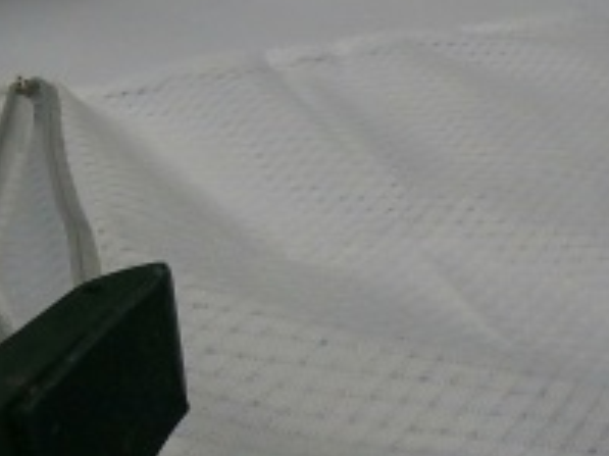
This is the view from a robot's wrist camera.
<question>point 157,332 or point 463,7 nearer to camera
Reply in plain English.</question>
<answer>That would be point 157,332.</answer>
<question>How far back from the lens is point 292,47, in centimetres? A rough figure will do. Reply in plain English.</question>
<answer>About 35 cm.</answer>
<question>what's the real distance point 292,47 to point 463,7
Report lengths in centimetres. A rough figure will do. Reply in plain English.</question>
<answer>It's about 12 cm.</answer>
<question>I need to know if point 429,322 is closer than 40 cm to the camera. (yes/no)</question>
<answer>yes</answer>
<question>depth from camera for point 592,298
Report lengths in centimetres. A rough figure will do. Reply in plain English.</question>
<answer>20 cm from the camera.</answer>
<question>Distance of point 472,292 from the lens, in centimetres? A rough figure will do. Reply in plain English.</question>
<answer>That's 21 cm.</answer>
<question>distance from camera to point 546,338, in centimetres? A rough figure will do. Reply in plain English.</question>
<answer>That's 19 cm.</answer>
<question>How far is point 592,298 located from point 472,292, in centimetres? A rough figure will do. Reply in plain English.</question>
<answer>Close to 4 cm.</answer>
